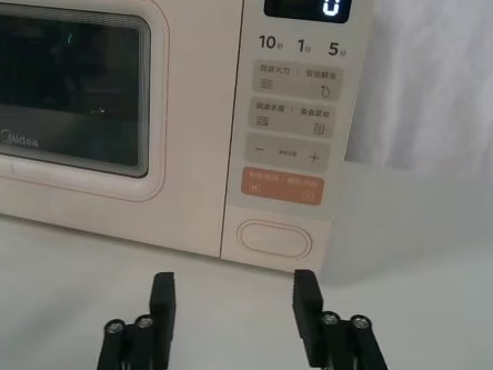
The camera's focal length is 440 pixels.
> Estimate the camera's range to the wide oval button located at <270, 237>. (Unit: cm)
Around 33.6 centimeters.
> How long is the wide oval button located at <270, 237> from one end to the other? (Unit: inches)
Around 2.3 inches.
